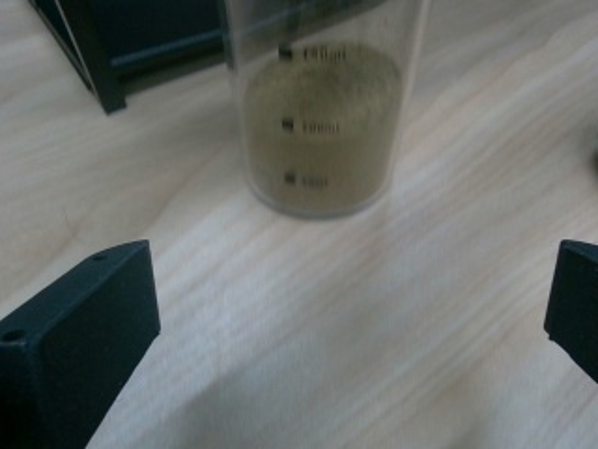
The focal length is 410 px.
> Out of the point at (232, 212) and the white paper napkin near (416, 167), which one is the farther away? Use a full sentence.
I don't see any white paper napkin in this image.
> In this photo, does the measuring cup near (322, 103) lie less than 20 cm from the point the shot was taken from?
yes
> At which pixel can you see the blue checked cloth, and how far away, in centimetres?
I don't see any blue checked cloth in this image.
